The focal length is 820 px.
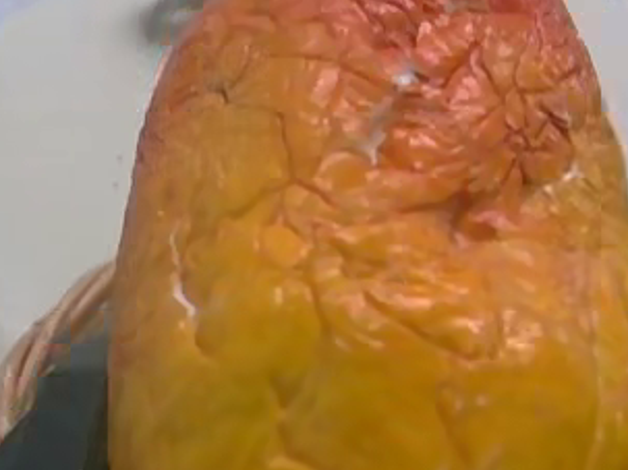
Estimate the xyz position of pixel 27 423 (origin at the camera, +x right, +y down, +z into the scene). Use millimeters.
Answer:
(-24, 16, 67)

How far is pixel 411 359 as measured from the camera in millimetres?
57

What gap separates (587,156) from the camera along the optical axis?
72 millimetres

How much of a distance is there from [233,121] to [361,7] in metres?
0.015

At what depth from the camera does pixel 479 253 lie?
0.206ft

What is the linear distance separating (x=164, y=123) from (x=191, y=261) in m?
0.017

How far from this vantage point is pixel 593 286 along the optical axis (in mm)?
65

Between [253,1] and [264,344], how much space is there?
35 mm

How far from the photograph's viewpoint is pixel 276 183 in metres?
0.064

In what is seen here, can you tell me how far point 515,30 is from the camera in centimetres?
7.5

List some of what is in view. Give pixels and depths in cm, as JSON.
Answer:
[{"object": "mango", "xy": [415, 379], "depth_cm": 5.6}]

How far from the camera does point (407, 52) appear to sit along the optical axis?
0.230ft

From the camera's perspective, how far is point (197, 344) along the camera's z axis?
60 mm

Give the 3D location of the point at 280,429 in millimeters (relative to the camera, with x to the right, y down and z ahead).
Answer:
(-2, 14, 56)
